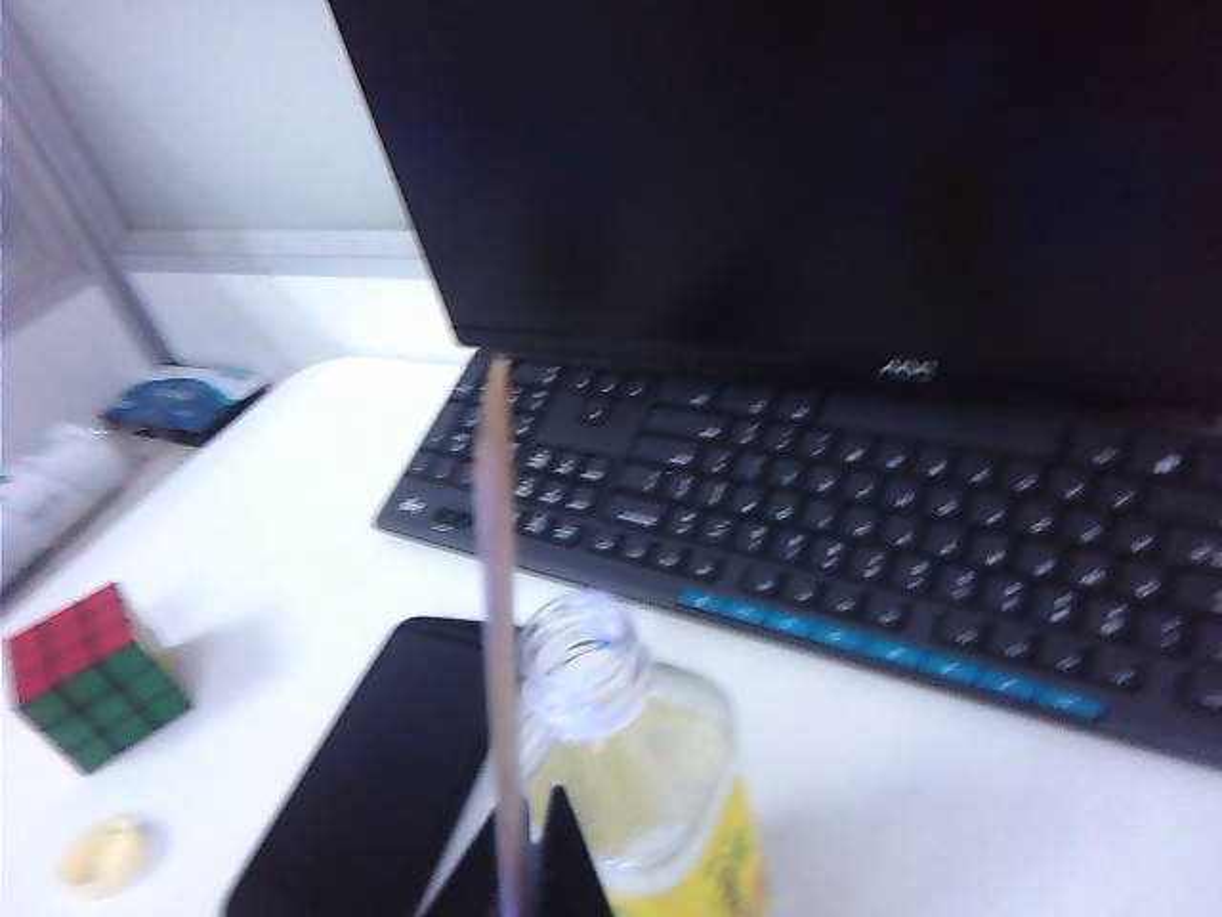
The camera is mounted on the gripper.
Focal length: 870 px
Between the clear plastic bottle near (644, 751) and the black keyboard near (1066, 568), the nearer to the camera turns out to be the clear plastic bottle.
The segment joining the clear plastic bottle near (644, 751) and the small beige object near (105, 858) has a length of 304 millimetres.
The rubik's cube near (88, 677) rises 59 millimetres from the tabletop.
